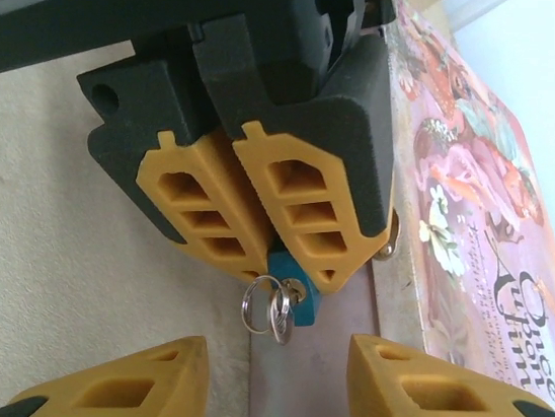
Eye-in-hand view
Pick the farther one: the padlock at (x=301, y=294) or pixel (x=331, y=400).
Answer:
Pixel (x=331, y=400).
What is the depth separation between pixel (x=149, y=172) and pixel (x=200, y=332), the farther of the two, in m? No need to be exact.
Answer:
Roughly 0.08 m.
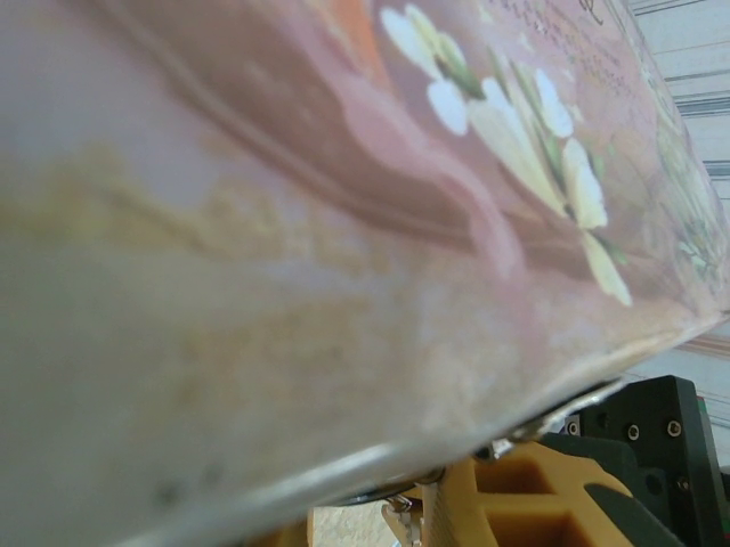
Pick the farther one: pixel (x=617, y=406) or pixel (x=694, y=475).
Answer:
Pixel (x=617, y=406).
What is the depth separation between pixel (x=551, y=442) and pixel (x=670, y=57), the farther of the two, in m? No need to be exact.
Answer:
Roughly 0.36 m.
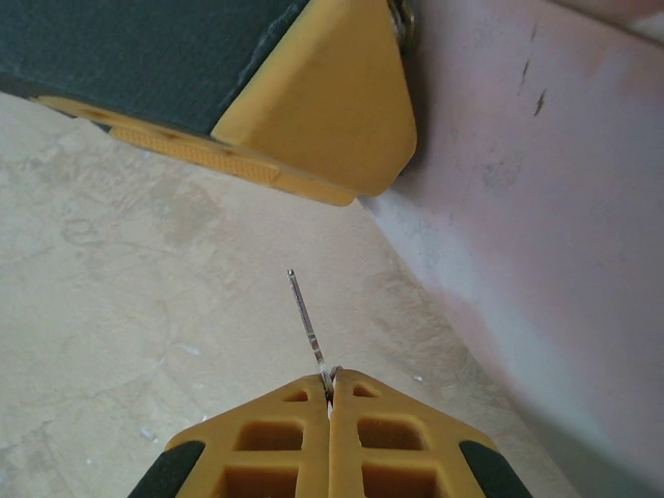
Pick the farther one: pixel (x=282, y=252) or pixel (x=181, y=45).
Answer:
Pixel (x=282, y=252).
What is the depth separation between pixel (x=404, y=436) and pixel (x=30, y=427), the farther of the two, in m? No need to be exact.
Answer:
Roughly 0.16 m.
